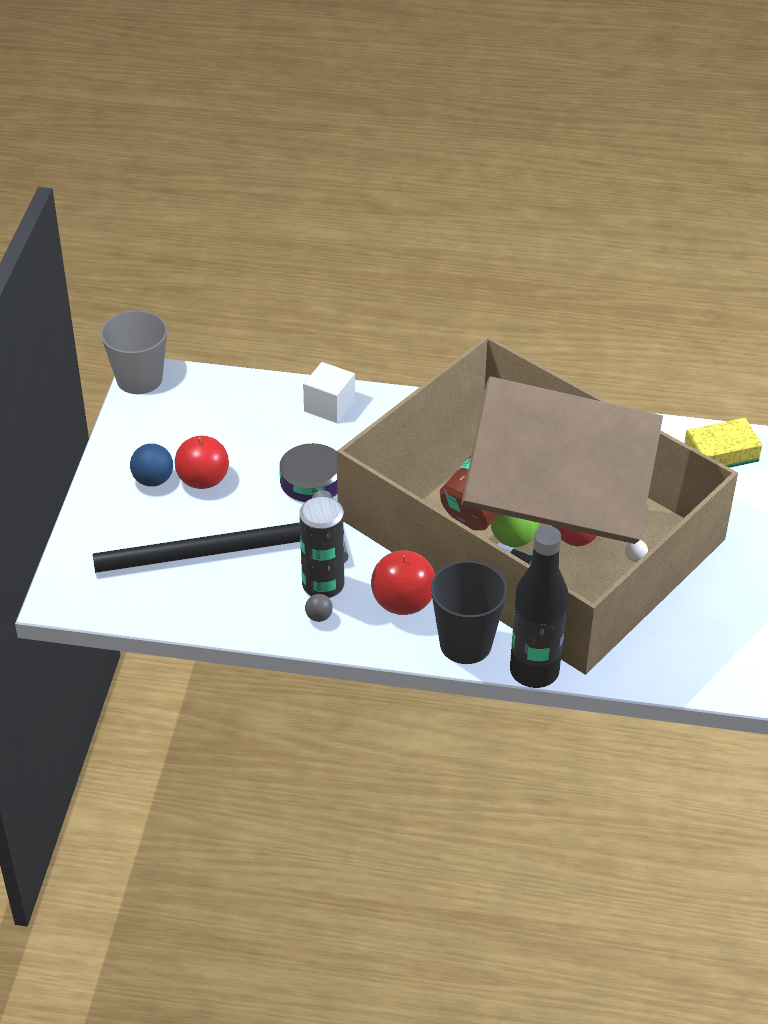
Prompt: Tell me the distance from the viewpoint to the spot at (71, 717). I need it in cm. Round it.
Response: 289 centimeters.

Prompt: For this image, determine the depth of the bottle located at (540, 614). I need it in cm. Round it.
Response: 213 centimeters.

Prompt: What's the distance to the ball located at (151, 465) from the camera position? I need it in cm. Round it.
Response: 242 centimeters.

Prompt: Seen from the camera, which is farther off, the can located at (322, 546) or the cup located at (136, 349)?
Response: The cup.

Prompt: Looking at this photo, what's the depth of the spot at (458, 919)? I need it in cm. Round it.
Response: 279 centimeters.

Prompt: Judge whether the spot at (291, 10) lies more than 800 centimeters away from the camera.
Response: No.

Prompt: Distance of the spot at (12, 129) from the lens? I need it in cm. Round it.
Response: 426 centimeters.

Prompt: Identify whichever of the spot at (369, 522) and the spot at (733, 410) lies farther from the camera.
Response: The spot at (733, 410).

